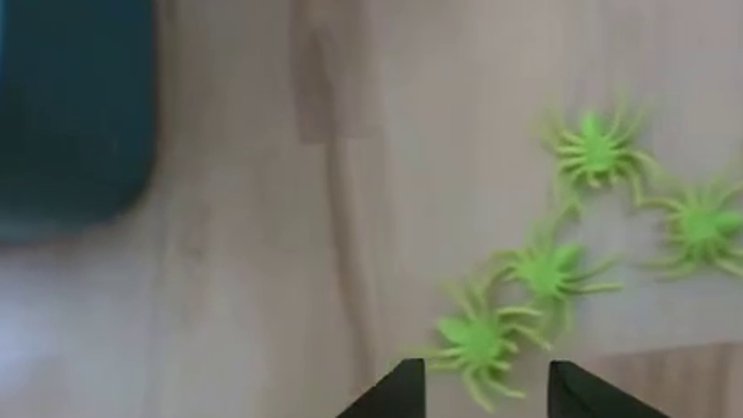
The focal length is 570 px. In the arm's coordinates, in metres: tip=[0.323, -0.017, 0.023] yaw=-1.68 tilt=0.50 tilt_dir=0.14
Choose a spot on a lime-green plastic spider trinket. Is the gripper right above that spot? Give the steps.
Lime-green plastic spider trinket: pixel (543, 266)
Going straight down, the gripper lands at: (495, 381)
Error right in the picture ≈ 0.012 m
Error up in the picture ≈ 0.028 m
Picture right, in the arm's axes = (cos(yaw), sin(yaw)) = (cos(-1.68), sin(-1.68)) = (-0.109, -0.994)
Picture up, in the arm's axes = (-sin(yaw), cos(yaw)) = (0.994, -0.109)
Move = error right × picture right + error up × picture up = 0.012 × (-0.109, -0.994) + 0.028 × (0.994, -0.109) = (0.027, -0.015) m
New position = tip + move = (0.323, -0.017) + (0.027, -0.015) = (0.350, -0.032) m
Length of the move = √(0.027² + (-0.015)²) = 0.031 m
Lined up (within 0.02 m)? 0.031 ≥ 0.02, so no
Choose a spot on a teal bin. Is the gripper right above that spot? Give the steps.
Teal bin: pixel (13, 88)
Going straight down, the gripper lands at: (495, 381)
Error right in the picture ≈ -0.081 m
Error up in the picture ≈ 0.052 m
Picture right, in the arm's axes = (cos(yaw), sin(yaw)) = (cos(-1.68), sin(-1.68)) = (-0.109, -0.994)
Picture up, in the arm's axes = (-sin(yaw), cos(yaw)) = (0.994, -0.109)
Move = error right × picture right + error up × picture up = -0.081 × (-0.109, -0.994) + 0.052 × (0.994, -0.109) = (0.061, 0.075) m
New position = tip + move = (0.323, -0.017) + (0.061, 0.075) = (0.384, 0.058) m
Length of the move = √(0.061² + 0.075²) = 0.097 m
Lined up (within 0.02 m)? 0.097 ≥ 0.02, so no
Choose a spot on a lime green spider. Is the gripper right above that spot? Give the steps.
Lime green spider: pixel (601, 160)
Going straight down, the gripper lands at: (495, 381)
Error right in the picture ≈ 0.026 m
Error up in the picture ≈ 0.054 m
Picture right, in the arm's axes = (cos(yaw), sin(yaw)) = (cos(-1.68), sin(-1.68)) = (-0.109, -0.994)
Picture up, in the arm's axes = (-sin(yaw), cos(yaw)) = (0.994, -0.109)
Move = error right × picture right + error up × picture up = 0.026 × (-0.109, -0.994) + 0.054 × (0.994, -0.109) = (0.051, -0.032) m
New position = tip + move = (0.323, -0.017) + (0.051, -0.032) = (0.374, -0.049) m
Length of the move = √(0.051² + (-0.032)²) = 0.060 m
Lined up (within 0.02 m)? 0.060 ≥ 0.02, so no
